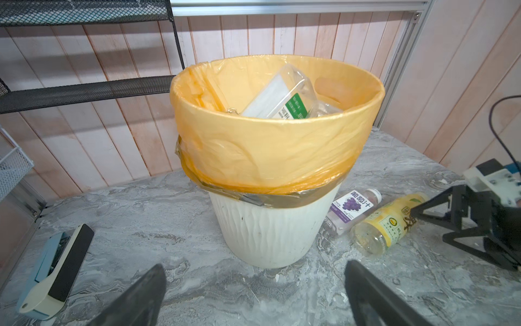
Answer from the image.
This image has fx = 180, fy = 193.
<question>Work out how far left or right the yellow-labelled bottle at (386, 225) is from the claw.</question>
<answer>25.4 cm to the right.</answer>
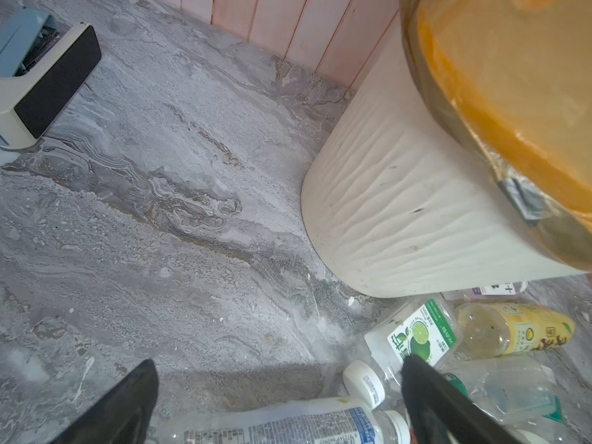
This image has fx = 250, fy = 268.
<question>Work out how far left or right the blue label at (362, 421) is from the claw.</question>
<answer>7.0 cm to the right.</answer>
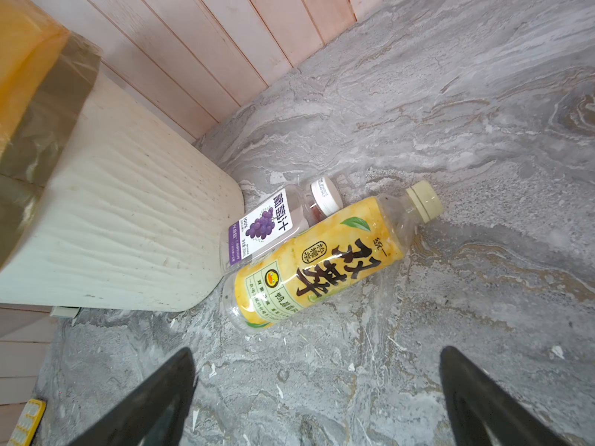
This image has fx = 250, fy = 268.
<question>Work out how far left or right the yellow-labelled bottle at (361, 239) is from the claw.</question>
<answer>3.7 cm to the right.</answer>
